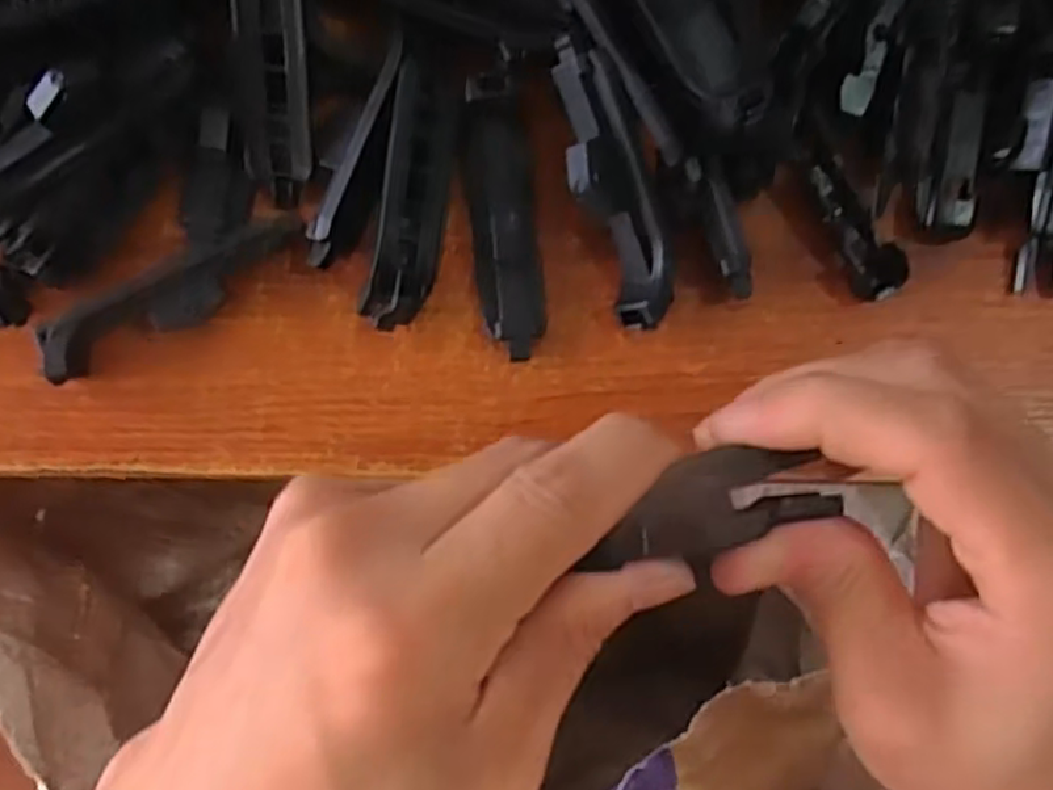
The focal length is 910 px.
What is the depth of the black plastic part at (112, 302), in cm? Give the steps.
Edges: (41, 370), (294, 213)
Physical size ≈ 8.0 cm
Size in pixels = √((294 - 41)² + (370 - 213)²) = 298 px
Distance = focal length · physical size / size in pixels = 910 · 8.0 / 298 = 24.4 cm
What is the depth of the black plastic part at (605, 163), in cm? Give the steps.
Edges: (562, 36), (658, 323)
Physical size ≈ 8.0 cm
Size in pixels = √((658 - 562)² + (323 - 36)²) = 303 px
Distance = focal length · physical size / size in pixels = 910 · 8.0 / 303 = 24.0 cm
